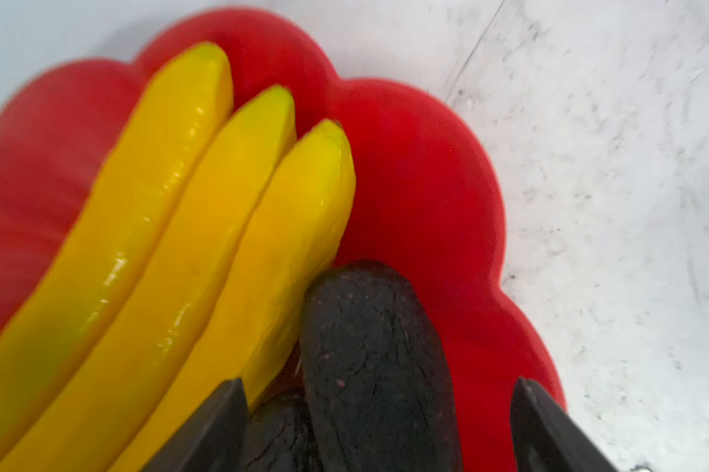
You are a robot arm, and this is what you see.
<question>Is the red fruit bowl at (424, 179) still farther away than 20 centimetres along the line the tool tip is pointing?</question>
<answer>no</answer>
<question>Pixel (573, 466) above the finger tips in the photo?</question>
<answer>no</answer>
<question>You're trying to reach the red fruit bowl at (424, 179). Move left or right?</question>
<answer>right</answer>
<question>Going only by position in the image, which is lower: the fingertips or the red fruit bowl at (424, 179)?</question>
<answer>the fingertips</answer>
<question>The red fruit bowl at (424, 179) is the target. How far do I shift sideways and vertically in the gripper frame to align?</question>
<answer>1.7 centimetres right, 2.5 centimetres up</answer>
